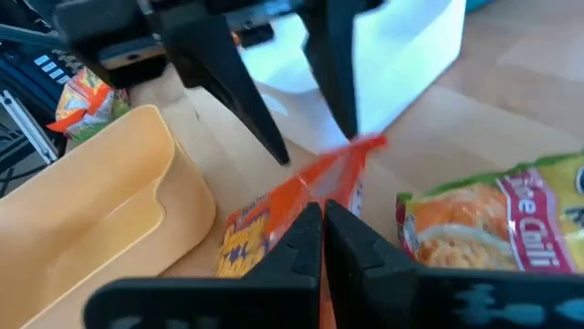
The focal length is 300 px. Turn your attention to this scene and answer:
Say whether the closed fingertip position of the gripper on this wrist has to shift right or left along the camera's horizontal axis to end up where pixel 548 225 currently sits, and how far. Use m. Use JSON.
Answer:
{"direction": "right", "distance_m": 0.102}

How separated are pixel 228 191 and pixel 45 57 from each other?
56.2 centimetres

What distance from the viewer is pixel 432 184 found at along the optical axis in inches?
7.71

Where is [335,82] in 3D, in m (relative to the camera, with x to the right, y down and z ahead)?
(0.022, -0.041, 0.153)

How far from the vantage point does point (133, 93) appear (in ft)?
1.875

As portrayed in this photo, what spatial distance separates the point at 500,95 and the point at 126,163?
1.149 ft

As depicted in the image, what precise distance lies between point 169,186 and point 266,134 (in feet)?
0.330

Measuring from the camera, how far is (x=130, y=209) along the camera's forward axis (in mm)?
321

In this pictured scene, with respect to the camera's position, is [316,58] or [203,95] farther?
[203,95]

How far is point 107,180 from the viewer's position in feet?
1.026

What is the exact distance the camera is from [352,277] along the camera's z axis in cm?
7.1

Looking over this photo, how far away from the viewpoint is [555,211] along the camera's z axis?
13.2cm

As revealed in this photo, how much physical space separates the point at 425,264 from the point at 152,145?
297 mm

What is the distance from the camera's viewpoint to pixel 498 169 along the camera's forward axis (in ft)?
0.601

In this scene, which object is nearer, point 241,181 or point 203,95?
point 241,181

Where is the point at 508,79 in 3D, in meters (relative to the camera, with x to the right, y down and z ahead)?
(0.163, -0.063, 0.223)

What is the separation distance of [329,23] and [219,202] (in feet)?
0.601

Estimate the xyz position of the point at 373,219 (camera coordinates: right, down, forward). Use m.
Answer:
(0.054, 0.037, 0.198)

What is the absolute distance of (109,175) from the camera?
0.313 m

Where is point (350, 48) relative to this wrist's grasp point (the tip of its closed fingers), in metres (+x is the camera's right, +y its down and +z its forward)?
(0.020, -0.078, 0.045)

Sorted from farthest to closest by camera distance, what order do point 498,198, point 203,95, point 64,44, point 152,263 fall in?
point 203,95
point 152,263
point 498,198
point 64,44

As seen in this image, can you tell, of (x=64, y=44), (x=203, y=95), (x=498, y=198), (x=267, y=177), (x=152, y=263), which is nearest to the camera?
(x=64, y=44)

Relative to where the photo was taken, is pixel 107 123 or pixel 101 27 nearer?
pixel 101 27

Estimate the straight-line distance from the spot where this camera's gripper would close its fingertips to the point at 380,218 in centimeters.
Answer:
10.1

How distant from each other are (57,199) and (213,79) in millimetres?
252

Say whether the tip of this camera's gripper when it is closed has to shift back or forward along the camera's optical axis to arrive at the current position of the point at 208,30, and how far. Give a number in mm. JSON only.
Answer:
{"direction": "forward", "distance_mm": 25}

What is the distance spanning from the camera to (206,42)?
0.135 m
